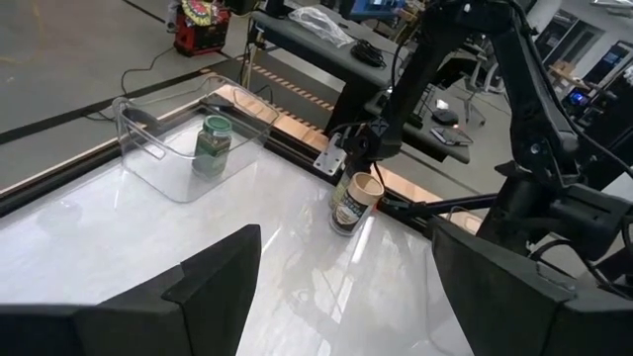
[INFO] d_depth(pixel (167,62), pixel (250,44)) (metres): 1.617
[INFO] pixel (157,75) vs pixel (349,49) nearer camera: pixel (349,49)
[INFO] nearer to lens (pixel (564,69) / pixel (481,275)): pixel (481,275)
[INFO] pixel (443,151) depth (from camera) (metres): 0.992
